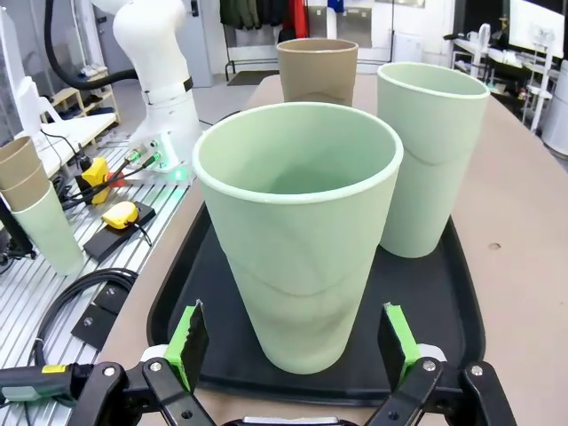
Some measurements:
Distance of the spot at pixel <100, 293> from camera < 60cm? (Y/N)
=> Y
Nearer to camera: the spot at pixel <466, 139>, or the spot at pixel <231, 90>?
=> the spot at pixel <466, 139>
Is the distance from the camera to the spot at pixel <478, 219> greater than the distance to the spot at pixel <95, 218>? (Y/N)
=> N
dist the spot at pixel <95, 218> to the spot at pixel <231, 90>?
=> 311cm
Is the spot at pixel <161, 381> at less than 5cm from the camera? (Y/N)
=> N
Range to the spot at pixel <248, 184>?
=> 17cm
